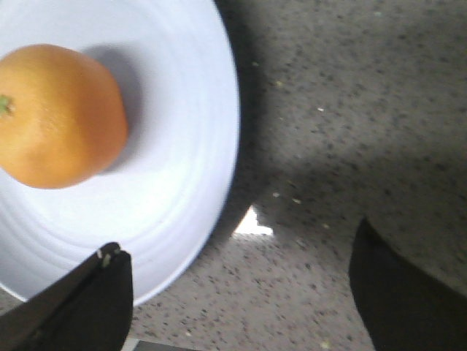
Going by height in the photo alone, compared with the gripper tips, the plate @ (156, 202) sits higher.
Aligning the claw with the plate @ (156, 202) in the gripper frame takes 4.9 centimeters to the left and 2.7 centimeters down.
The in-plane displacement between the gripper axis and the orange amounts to 8.7 centimeters to the left and 2.5 centimeters up.
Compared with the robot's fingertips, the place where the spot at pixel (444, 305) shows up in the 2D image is lower.
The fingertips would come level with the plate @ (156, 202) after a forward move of 10.0 centimeters.
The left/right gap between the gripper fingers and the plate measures 4.9 centimeters to the left.
